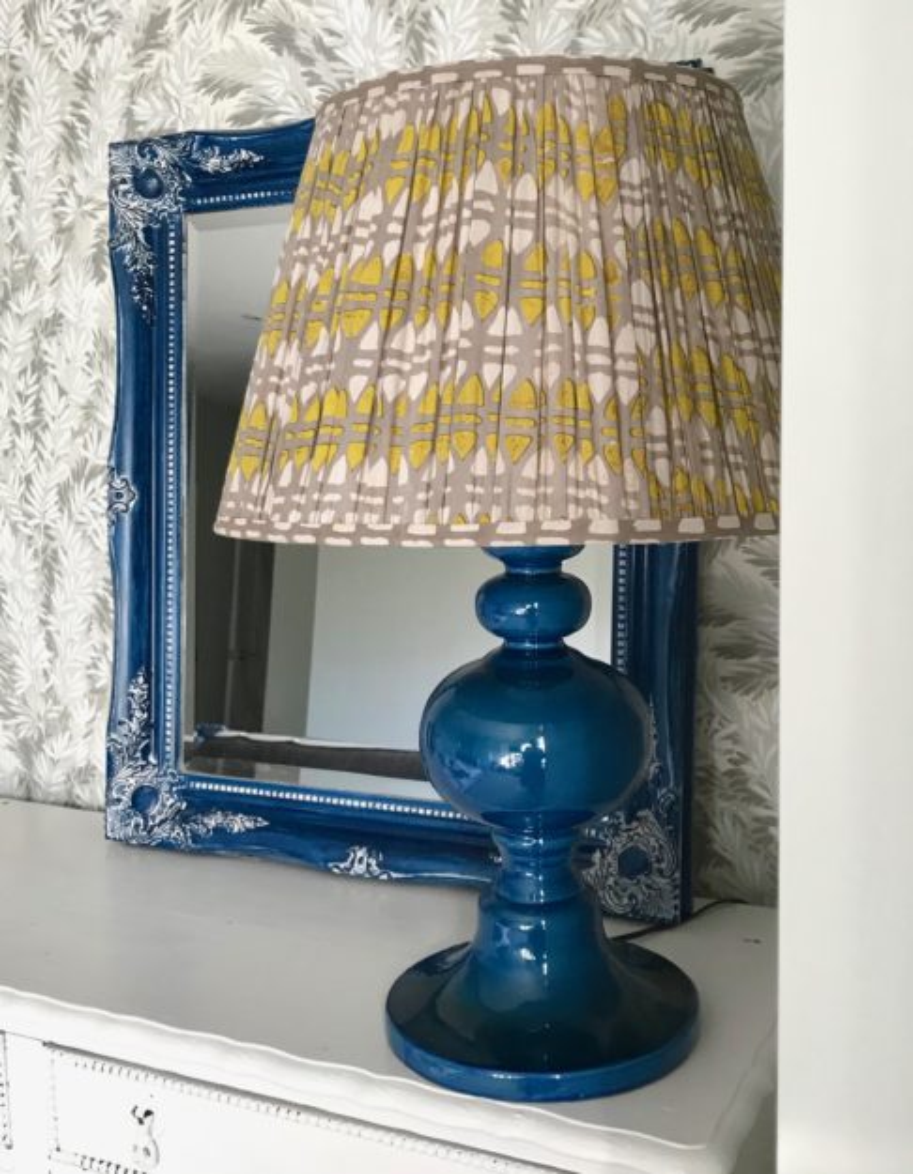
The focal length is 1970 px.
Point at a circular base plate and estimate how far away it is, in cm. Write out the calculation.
Position in the image: (496, 1050)
Edges: (387, 1035), (696, 1028)
Size in the image = √((696 − 387)² + (1035 − 1028)²) = 309 px
Real size ≈ 19.2 cm
Distance from the camera = focal length × real size ÷ size in the image = 1970 × 19.2 ÷ 309 = 122.4 cm
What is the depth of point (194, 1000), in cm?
131.4
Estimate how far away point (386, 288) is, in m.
1.118
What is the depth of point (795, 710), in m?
0.902
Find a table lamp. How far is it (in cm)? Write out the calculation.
Position in the image: (525, 434)
Edges: (517, 59), (532, 1096)
Size in the image = √((532 − 517)² + (1096 − 59)²) = 1037 px
Real size ≈ 59.2 cm
Distance from the camera = focal length × real size ÷ size in the image = 1970 × 59.2 ÷ 1037 = 112.5 cm
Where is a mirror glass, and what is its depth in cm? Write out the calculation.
Position in the image: (307, 611)
Edges: (188, 216), (380, 791)
Size in the image = √((380 − 188)² + (791 − 216)²) = 606 px
Real size ≈ 47.9 cm
Distance from the camera = focal length × real size ÷ size in the image = 1970 × 47.9 ÷ 606 = 155.7 cm
